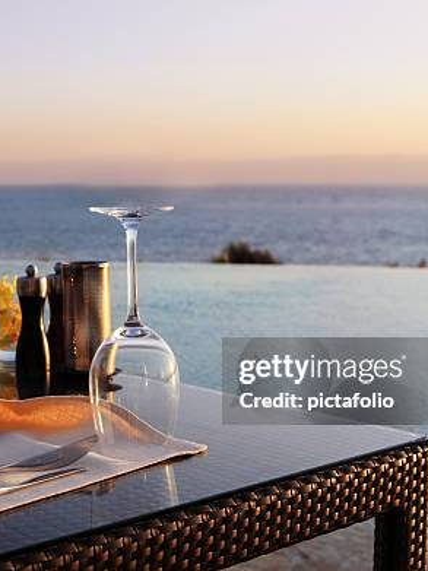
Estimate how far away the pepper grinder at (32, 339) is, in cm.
165.2
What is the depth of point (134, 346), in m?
1.106
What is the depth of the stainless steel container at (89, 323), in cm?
165.1
